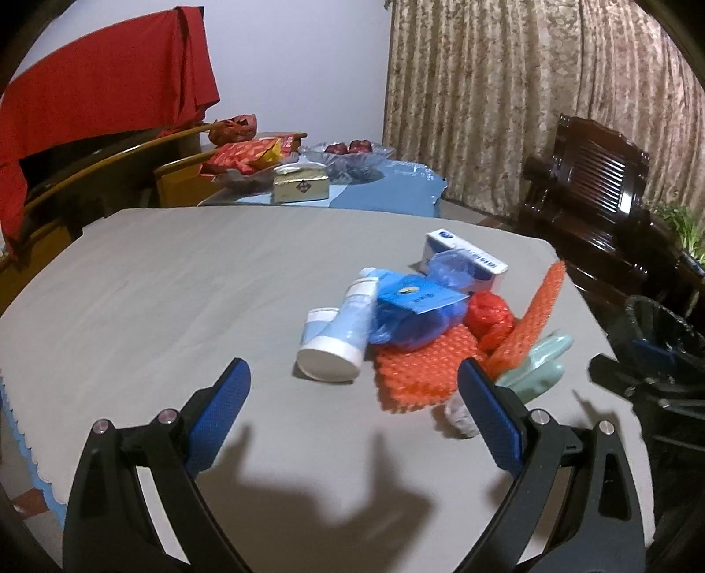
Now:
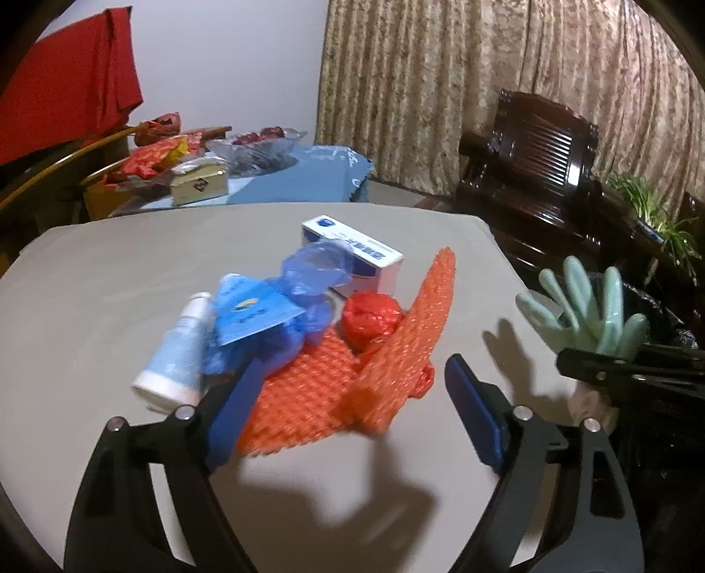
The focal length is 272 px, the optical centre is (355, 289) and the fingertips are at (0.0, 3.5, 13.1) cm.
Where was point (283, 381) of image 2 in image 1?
[428, 353]
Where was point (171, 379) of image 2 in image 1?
[349, 344]
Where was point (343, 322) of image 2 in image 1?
[468, 313]
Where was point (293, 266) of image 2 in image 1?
[442, 267]
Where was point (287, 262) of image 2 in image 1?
[430, 263]
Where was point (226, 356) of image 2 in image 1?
[393, 328]
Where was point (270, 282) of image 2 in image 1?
[417, 276]
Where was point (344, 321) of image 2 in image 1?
[469, 312]
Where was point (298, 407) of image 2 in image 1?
[444, 371]
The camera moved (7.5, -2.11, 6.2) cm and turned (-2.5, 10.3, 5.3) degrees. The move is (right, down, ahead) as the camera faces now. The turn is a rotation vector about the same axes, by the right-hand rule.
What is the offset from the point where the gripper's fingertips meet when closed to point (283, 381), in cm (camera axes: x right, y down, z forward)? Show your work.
Same point in image 1: (428, 353)
Lens distortion: too large to triangulate
Depth by eye ≈ 17.0 cm
Right of the camera ≈ -4.8 cm
Down from the camera ≈ 6.1 cm
From the fingertips = (right, down, depth) - fingertips = (-4.8, 6.1, 17.0) - (0.0, 3.5, 13.1) = (-4.8, 2.6, 3.9) cm
Between the fingers? no
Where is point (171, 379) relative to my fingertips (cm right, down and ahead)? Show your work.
Same point in image 1: (349, 344)
Lens distortion: too large to triangulate
Depth by eye ≈ 12.9 cm
Right of the camera ≈ -11.1 cm
Down from the camera ≈ 5.4 cm
From the fingertips = (right, down, depth) - fingertips = (-11.1, 5.4, 12.9) - (0.0, 3.5, 13.1) = (-11.1, 1.9, -0.2) cm
Between the fingers? no
